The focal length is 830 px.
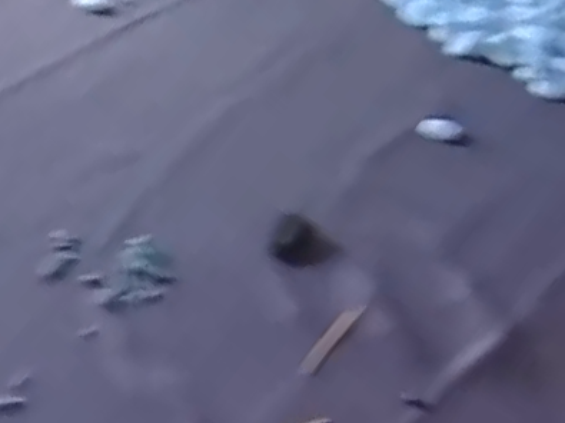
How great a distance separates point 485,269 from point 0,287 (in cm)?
30.9

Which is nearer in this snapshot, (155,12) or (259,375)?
(259,375)

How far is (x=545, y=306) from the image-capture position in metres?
0.56

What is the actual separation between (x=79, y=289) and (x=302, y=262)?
0.476 feet

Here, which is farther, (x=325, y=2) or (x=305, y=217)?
(x=325, y=2)

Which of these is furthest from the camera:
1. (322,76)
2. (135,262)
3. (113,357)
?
(322,76)

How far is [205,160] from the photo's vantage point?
61.1cm

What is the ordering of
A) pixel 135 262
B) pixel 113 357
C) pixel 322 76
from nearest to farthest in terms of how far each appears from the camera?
pixel 113 357, pixel 135 262, pixel 322 76

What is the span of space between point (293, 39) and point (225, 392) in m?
0.33

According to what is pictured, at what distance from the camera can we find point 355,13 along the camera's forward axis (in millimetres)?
697

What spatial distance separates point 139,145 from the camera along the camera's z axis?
2.031ft

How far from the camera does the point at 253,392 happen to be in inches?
19.15

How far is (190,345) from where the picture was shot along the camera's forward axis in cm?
49.6

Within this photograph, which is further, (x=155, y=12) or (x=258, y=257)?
(x=155, y=12)

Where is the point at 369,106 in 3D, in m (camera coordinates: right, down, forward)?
(0.064, -0.080, 0.657)

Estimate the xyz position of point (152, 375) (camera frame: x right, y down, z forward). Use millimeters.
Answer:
(-76, 96, 481)

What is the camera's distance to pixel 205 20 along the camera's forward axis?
0.71 metres

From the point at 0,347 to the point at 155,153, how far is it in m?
0.20

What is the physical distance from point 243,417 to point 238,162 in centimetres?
19.9

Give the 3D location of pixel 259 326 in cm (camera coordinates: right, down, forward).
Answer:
(-1.5, 7.1, 51.3)

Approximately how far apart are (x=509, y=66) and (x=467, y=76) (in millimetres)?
32

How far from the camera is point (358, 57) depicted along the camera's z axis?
67.6 centimetres

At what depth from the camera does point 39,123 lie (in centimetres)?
61.3
